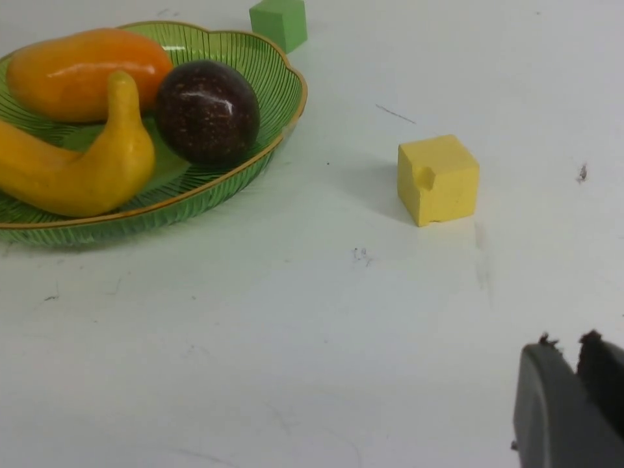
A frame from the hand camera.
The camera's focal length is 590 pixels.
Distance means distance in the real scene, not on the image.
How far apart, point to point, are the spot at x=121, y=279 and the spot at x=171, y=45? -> about 22.3 centimeters
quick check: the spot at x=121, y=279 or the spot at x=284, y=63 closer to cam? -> the spot at x=121, y=279
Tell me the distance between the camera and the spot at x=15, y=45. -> about 57.3 centimeters
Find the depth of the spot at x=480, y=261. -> about 30.6 centimeters
